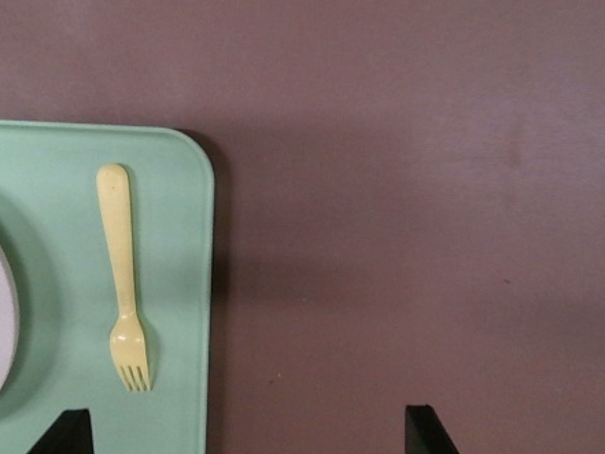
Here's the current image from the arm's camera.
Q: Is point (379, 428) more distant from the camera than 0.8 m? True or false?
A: False
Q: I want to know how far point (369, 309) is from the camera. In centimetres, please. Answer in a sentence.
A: Seen from the camera, point (369, 309) lies at a depth of 33.8 cm.
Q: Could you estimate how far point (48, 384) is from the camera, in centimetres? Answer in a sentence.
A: The range from the camera to point (48, 384) is 37.8 cm.
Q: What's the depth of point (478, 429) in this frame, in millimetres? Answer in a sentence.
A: Point (478, 429) is at a depth of 340 mm.
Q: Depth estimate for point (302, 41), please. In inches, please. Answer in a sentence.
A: In this image, the depth of point (302, 41) is roughly 12.5 in.
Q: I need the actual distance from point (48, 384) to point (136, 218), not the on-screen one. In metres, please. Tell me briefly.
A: Straight-line distance, point (48, 384) to point (136, 218): 0.144 m.
